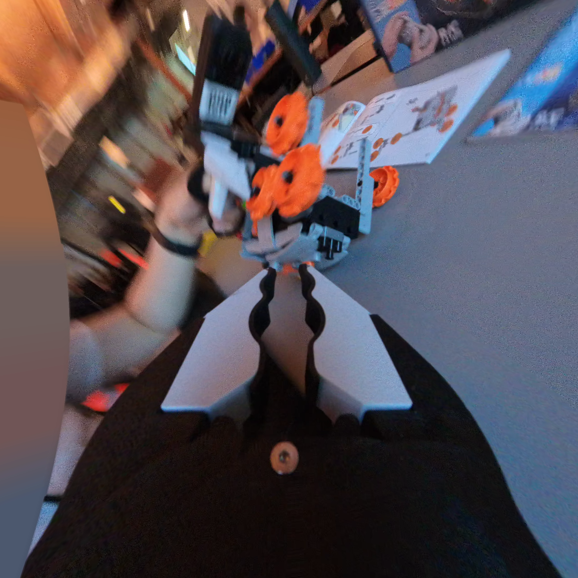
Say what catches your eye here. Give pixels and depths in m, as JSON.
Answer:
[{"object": "open instruction booklet", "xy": [406, 125], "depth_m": 0.273}, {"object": "blue box", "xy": [538, 94], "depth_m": 0.175}]

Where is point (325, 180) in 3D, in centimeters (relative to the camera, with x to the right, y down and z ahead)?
(5.3, -15.5, 34.7)

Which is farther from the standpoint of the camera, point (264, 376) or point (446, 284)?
point (264, 376)

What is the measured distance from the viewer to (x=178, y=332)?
0.420 metres

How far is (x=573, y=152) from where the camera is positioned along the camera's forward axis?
14.5cm

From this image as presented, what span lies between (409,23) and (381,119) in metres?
0.109

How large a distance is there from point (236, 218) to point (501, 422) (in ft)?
0.892

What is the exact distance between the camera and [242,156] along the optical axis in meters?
0.263

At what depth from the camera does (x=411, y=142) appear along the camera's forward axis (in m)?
0.253

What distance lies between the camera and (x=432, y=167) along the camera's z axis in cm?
21.8

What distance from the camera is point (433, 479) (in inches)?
1.85

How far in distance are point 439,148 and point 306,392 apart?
24.7cm

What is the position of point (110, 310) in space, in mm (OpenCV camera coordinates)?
(-297, 36, 404)

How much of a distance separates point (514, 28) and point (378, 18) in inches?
6.31

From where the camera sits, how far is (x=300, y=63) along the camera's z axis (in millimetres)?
642

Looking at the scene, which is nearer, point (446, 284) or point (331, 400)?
point (331, 400)

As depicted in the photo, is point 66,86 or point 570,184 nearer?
point 570,184

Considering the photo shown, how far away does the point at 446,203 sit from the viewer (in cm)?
19.0
